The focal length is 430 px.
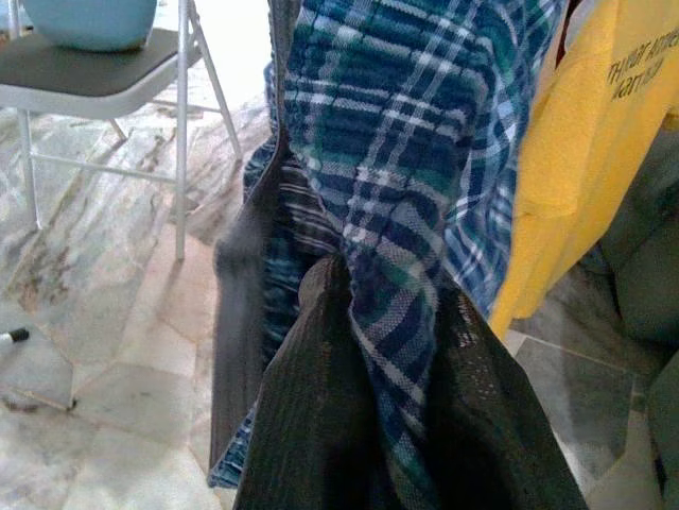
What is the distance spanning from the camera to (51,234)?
110.0 cm

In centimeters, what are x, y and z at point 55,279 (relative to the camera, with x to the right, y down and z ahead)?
(-66.5, 6.7, 100.6)

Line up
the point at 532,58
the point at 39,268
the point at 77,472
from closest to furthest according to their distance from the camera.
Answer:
the point at 532,58 < the point at 77,472 < the point at 39,268

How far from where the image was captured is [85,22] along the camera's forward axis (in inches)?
33.50

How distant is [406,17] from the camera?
0.074 m

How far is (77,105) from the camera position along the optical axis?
0.792 m

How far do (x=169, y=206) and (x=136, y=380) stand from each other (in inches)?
19.72

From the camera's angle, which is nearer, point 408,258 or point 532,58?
point 408,258

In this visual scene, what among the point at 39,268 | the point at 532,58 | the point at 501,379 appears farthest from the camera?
the point at 39,268

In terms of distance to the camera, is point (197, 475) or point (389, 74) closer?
point (389, 74)

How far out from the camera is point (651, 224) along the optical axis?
86.6 centimetres

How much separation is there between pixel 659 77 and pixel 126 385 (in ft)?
3.220

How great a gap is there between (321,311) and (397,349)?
0.042ft

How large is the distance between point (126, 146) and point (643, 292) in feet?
4.719

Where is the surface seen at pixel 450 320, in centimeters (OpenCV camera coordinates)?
(1.7, 1.0, 6.5)

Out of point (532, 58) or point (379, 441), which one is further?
point (532, 58)

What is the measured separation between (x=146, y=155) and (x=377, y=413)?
1.432 metres

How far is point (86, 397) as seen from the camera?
0.835 meters

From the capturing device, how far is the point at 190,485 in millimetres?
746

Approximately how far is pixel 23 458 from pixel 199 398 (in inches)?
12.08

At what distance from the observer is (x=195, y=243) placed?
109.4cm

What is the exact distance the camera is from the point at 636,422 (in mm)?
852

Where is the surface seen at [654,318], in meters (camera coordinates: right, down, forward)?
(0.614, 0.130, 0.837)
